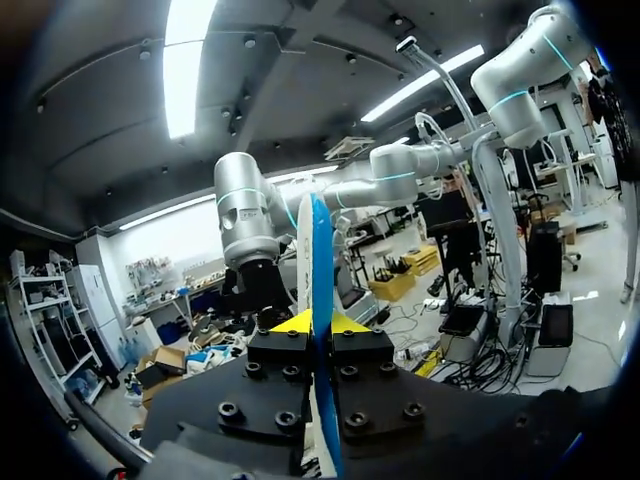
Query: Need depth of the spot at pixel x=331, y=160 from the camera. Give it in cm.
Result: 562.4 centimeters
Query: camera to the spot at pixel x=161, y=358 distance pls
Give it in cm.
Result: 89.5 centimeters
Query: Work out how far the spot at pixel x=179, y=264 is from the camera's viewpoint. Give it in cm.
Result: 378.9 centimeters
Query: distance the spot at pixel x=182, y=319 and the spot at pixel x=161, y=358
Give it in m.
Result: 3.249 meters
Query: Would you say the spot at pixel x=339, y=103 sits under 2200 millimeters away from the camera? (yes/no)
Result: no
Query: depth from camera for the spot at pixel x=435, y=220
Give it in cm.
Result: 143.8 centimeters
